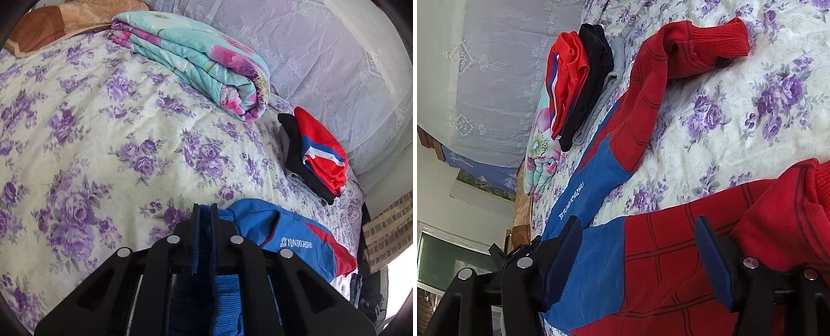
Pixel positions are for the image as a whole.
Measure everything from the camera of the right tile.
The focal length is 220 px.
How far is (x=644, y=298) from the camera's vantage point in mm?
169

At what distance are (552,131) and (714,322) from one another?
0.531 meters

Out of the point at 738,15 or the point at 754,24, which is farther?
the point at 738,15

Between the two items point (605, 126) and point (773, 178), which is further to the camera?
point (605, 126)

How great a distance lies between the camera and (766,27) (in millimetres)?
123

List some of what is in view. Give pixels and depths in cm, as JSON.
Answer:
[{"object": "pants", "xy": [658, 281], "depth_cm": 16.5}, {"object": "floral bed sheet", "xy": [798, 70], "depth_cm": 9.6}]

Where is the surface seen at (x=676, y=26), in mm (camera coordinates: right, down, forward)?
(39, -109, 140)

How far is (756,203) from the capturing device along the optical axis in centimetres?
8.7

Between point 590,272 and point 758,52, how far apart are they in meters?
0.312

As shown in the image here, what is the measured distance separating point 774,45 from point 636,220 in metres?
0.194

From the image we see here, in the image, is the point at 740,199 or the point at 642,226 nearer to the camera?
the point at 740,199

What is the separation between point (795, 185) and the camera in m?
0.071

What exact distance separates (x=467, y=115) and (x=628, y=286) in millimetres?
1261

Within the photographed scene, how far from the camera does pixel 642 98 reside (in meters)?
0.209

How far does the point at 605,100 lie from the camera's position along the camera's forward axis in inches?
17.74

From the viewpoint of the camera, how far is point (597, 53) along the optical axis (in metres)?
0.382

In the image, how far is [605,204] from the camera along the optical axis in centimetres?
31.0

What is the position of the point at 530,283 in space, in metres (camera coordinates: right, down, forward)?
(-0.036, 0.043, 0.069)
